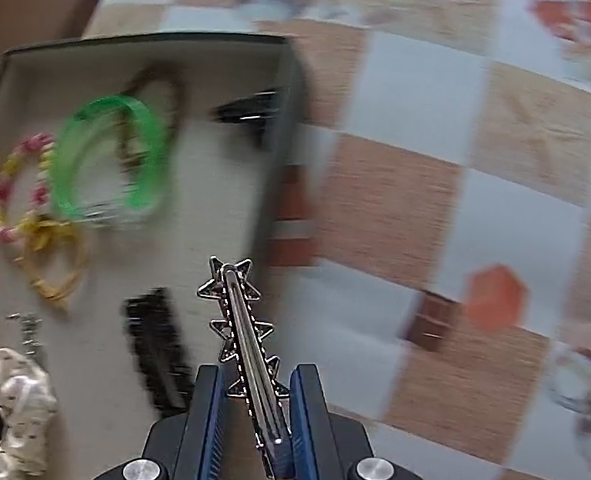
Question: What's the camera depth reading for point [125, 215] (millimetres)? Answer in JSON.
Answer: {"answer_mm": 254}

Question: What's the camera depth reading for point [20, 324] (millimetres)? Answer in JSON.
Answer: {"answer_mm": 263}

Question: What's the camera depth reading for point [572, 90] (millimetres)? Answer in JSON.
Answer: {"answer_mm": 211}

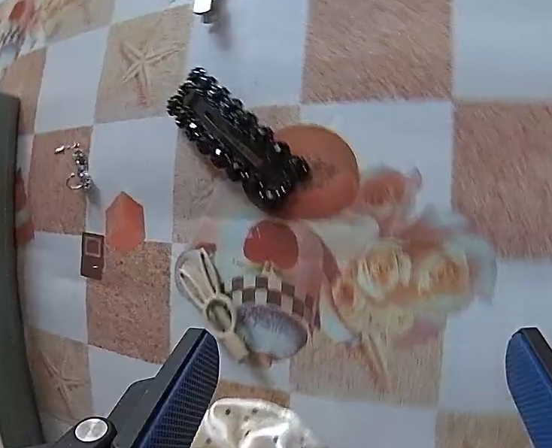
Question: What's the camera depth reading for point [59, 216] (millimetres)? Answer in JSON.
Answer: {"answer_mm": 269}

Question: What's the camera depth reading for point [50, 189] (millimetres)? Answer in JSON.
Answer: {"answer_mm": 274}

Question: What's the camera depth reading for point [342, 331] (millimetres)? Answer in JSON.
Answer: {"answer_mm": 191}

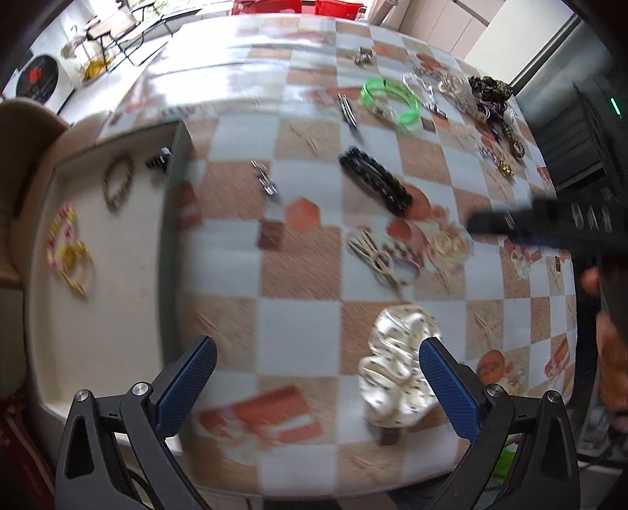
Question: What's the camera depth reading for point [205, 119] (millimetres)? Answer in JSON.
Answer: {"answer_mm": 214}

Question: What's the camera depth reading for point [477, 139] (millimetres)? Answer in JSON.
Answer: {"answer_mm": 266}

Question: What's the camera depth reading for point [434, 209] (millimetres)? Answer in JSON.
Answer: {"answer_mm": 226}

